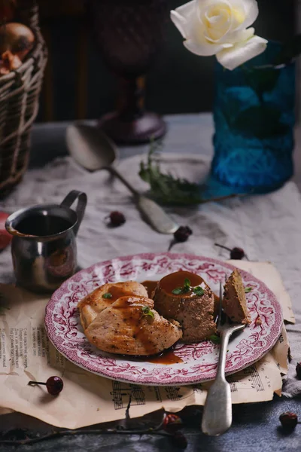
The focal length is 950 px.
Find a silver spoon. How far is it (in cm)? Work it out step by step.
Pixel: (104, 159)
Edges: (69, 126), (172, 233)
Size in the image = sqrt((172 - 69)^2 + (233 - 126)^2) = 149 px
True size ≈ 18.4 cm
Depth = focal length * true size / size in the image = 950 * 18.4 / 149 = 117.3 cm
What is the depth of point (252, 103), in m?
1.070
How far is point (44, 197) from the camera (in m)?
1.129
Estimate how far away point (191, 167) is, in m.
1.200
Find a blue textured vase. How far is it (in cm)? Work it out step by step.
Pixel: (253, 124)
Edges: (249, 190), (269, 43)
Size in the image = sqrt((269 - 249)^2 + (190 - 43)^2) = 148 px
True size ≈ 17.0 cm
Depth = focal length * true size / size in the image = 950 * 17.0 / 148 = 109.1 cm
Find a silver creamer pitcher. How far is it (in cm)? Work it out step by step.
Pixel: (46, 242)
Edges: (28, 289), (73, 190)
Size in the image = sqrt((73 - 28)^2 + (289 - 190)^2) = 109 px
True size ≈ 10.5 cm
Depth = focal length * true size / size in the image = 950 * 10.5 / 109 = 91.5 cm
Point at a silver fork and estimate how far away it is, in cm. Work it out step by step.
Pixel: (220, 384)
Edges: (215, 435), (221, 285)
Size in the image = sqrt((221 - 215)^2 + (435 - 285)^2) = 150 px
True size ≈ 12.0 cm
Depth = focal length * true size / size in the image = 950 * 12.0 / 150 = 76.0 cm
